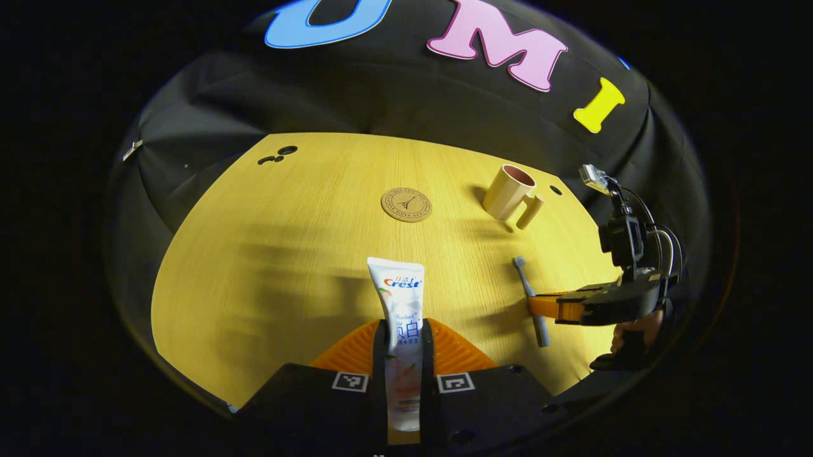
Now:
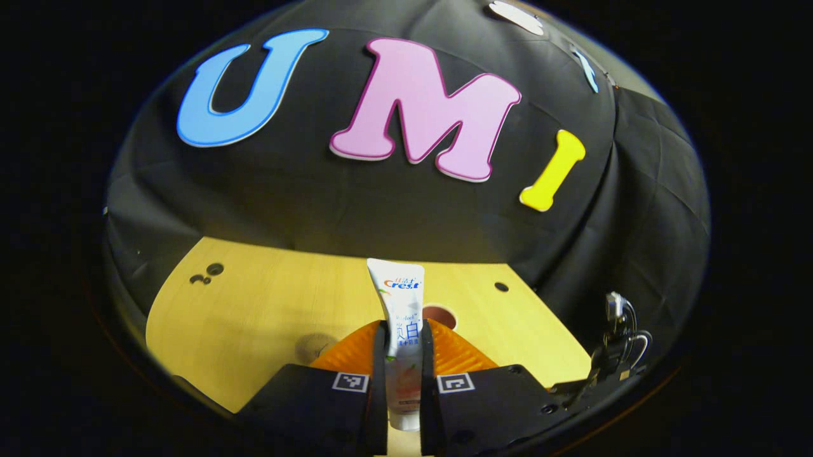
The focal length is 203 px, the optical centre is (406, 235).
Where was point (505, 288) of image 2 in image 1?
[559, 192]
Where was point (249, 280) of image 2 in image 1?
[329, 155]
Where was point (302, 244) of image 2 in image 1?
[382, 127]
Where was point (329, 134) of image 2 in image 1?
[426, 38]
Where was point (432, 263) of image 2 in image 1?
[496, 156]
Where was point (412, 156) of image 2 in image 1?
[491, 62]
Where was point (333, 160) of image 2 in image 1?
[427, 56]
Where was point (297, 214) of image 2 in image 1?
[385, 97]
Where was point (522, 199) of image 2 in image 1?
[575, 116]
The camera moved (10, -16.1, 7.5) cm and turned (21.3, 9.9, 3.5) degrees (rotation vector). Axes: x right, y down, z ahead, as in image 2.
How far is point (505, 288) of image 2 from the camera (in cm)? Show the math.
In image 1: (559, 192)
Lens distortion: too large to triangulate
Depth by eye ≈ 59.5 cm
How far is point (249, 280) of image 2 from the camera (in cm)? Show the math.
In image 1: (329, 155)
Lens distortion: too large to triangulate
Depth by eye ≈ 36.3 cm
